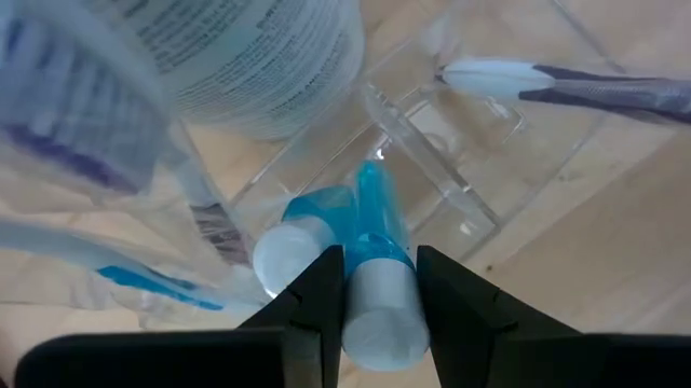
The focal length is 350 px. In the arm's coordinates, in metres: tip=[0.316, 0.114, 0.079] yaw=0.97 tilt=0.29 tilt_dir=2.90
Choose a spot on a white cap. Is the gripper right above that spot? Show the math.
White cap: at (384, 327)
Going straight down, the gripper lands at: (380, 258)
Gap right in the picture ≈ 0.001 m
Gap up in the picture ≈ -0.009 m
Picture right, in the arm's axes = (cos(yaw), sin(yaw)) = (cos(0.97), sin(0.97)) = (0.565, 0.825)
Picture up, in the arm's axes = (-sin(yaw), cos(yaw)) = (-0.825, 0.565)
Move = gap right · picture right + gap up · picture up = 0.001 · (0.565, 0.825) + (-0.009) · (-0.825, 0.565) = (0.008, -0.004) m
Goal = tip + move = (0.316, 0.114) + (0.008, -0.004) = (0.324, 0.110) m
Distance to move = √(0.008² + (-0.004)²) = 0.009 m
Lined up (within 0.02 m)? 0.009 < 0.02, so yes
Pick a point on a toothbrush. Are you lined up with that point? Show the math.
Toothbrush: at (646, 98)
Going straight down, the gripper lands at: (380, 258)
Gap right in the picture ≈ 0.127 m
Gap up in the picture ≈ 0.061 m
Picture right, in the arm's axes = (cos(yaw), sin(yaw)) = (cos(0.97), sin(0.97)) = (0.565, 0.825)
Picture up, in the arm's axes = (-sin(yaw), cos(yaw)) = (-0.825, 0.565)
Move = gap right · picture right + gap up · picture up = 0.127 · (0.565, 0.825) + 0.061 · (-0.825, 0.565) = (0.021, 0.139) m
Goal = tip + move = (0.316, 0.114) + (0.021, 0.139) = (0.337, 0.253) m
Distance to move = √(0.021² + 0.139²) = 0.141 m
Lined up (within 0.02 m)? 0.141 ≥ 0.02, so no
